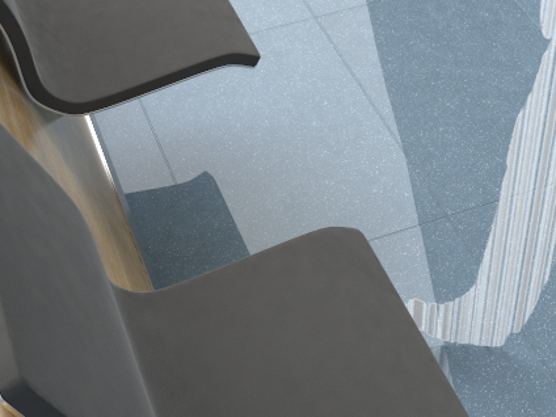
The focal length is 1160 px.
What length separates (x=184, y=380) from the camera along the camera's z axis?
1682 millimetres

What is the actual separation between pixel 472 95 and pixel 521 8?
0.37 metres

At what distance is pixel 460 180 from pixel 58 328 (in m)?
1.40

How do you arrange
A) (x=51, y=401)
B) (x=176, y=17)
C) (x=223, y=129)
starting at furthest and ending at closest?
(x=223, y=129), (x=176, y=17), (x=51, y=401)

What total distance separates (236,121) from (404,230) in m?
0.49

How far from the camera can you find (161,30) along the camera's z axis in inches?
87.4

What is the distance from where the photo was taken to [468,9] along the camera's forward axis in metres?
2.89

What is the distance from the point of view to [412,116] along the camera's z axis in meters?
2.62

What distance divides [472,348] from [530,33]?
38.3 inches

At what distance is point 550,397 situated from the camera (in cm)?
209

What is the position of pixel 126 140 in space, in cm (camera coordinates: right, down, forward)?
(-34, -15, 260)

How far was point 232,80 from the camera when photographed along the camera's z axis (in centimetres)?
273

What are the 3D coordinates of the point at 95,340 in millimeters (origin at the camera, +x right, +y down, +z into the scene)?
(-207, 148, 1340)

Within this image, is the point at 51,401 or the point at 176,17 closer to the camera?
the point at 51,401

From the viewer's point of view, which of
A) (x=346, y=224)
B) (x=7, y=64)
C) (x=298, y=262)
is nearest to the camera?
(x=298, y=262)

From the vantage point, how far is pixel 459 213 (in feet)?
7.91

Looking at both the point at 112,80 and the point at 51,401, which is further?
the point at 112,80

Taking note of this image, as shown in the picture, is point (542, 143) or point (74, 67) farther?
point (74, 67)

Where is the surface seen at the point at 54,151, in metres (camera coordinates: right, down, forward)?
(-0.39, -0.10, 2.05)

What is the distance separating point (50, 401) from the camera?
1.10 metres

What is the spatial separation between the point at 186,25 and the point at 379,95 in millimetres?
622

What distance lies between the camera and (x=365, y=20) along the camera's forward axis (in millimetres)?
2878

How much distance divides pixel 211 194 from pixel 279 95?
35 centimetres
